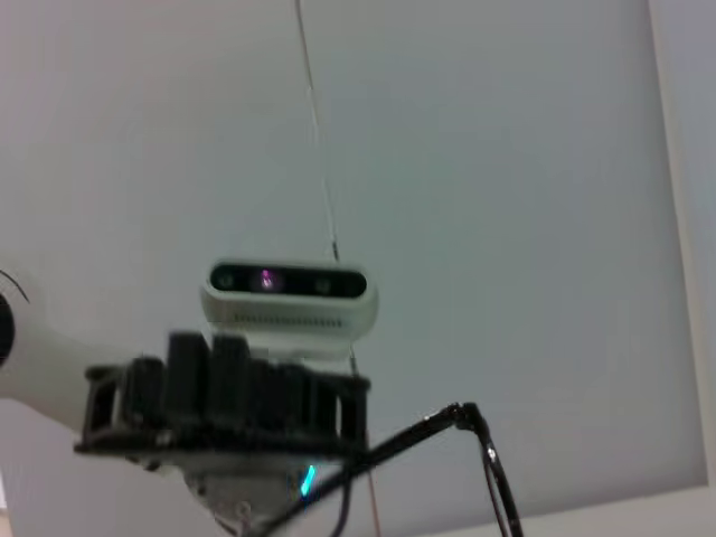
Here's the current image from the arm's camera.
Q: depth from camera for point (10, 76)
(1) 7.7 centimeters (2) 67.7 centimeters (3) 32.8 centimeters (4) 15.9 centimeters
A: 2
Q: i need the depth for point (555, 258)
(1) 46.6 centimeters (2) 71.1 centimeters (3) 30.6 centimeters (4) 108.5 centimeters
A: 2
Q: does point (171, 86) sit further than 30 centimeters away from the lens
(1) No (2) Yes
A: 2
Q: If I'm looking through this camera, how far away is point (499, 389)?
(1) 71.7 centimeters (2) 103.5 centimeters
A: 1
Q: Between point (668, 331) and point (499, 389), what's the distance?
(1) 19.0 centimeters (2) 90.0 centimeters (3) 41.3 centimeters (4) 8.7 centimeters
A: 1
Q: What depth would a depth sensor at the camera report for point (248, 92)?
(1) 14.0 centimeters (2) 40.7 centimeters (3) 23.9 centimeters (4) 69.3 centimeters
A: 4
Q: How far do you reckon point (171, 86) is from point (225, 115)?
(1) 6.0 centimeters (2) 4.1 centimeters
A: 1
